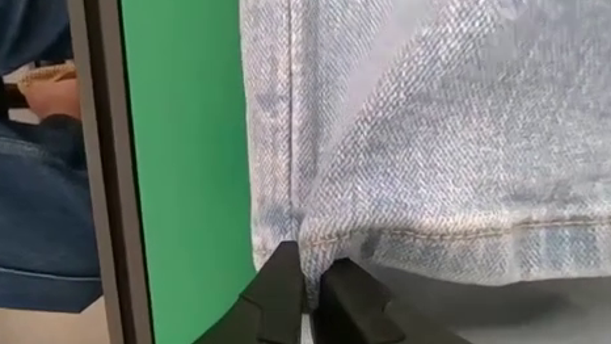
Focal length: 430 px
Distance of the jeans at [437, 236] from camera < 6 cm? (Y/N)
N
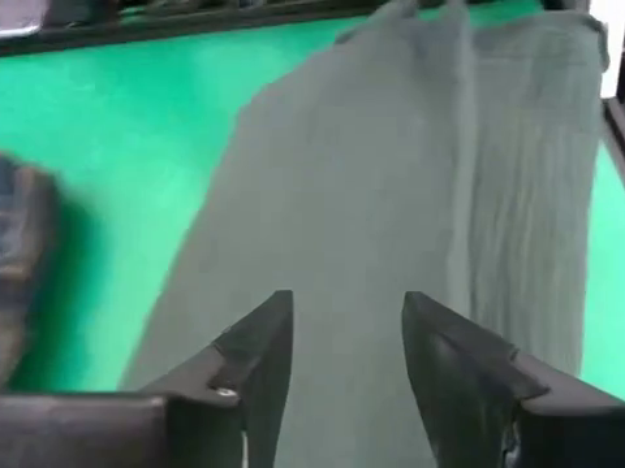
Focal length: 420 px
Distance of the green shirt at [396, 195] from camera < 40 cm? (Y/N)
Y
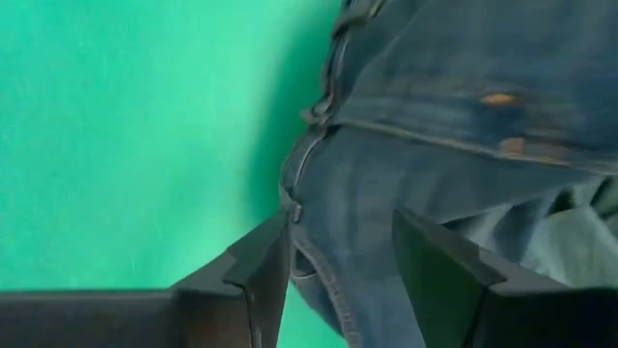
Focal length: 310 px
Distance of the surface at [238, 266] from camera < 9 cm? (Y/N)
Y
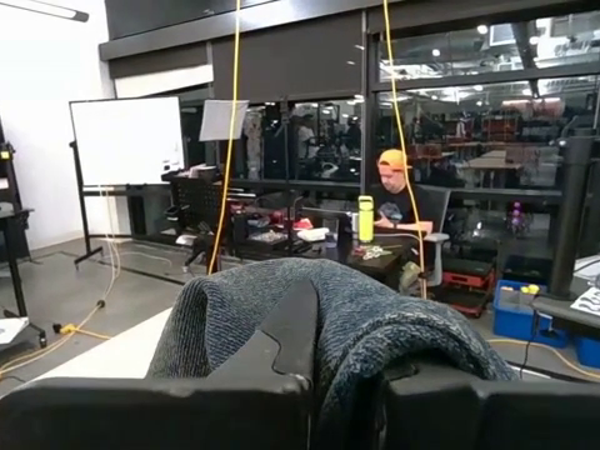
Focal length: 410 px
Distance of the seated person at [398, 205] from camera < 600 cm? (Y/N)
Y
